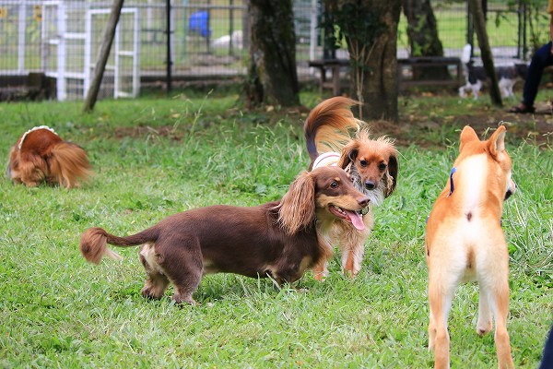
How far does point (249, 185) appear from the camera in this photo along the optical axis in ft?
44.3

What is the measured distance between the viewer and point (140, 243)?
8.53 meters

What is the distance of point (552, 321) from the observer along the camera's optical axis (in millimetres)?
7511

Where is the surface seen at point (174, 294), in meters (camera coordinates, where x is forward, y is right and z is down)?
(8.56, -0.56, 0.61)

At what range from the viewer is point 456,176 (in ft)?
20.7

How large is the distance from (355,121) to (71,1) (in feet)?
58.8

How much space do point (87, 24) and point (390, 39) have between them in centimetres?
1082

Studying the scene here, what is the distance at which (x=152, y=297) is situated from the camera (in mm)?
8736

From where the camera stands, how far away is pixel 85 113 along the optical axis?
21.7 metres

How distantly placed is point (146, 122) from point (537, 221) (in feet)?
38.6

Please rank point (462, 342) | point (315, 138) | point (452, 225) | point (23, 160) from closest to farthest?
1. point (452, 225)
2. point (462, 342)
3. point (315, 138)
4. point (23, 160)

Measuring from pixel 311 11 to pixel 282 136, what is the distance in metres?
15.5

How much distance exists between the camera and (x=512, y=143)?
16375mm

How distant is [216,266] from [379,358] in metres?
2.14

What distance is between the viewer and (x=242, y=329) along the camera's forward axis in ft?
25.2

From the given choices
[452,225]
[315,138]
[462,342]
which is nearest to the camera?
[452,225]

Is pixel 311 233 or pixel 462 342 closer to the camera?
pixel 462 342

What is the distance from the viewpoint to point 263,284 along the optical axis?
9187 mm

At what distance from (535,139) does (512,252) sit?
720cm

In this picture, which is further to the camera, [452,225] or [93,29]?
[93,29]

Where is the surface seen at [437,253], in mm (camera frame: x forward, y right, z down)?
(5996, 624, 266)

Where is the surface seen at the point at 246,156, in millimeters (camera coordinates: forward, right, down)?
(14848, -288, -270)

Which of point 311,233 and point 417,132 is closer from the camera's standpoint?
point 311,233
